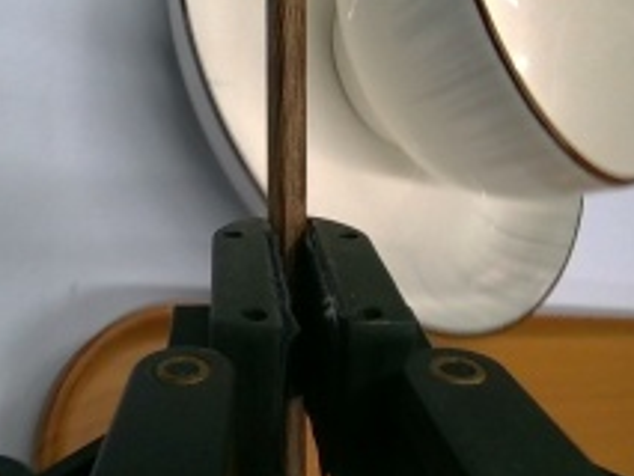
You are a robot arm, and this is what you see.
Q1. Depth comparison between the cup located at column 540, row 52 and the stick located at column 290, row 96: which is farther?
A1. the cup

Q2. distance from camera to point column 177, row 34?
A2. 14.9 cm

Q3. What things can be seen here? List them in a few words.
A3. Black gripper, brown stick, white cup, white plate, orange-brown tray

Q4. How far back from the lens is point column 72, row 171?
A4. 15.1 cm

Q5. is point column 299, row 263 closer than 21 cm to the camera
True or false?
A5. true

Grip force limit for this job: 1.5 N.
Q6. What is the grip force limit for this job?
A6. 1.5 N

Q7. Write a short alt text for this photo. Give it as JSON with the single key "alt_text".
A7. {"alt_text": "A black gripper holding a thin brown stick in front of white dishes with dark rims and an orange-brown tray"}

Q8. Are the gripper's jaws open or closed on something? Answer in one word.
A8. Closed

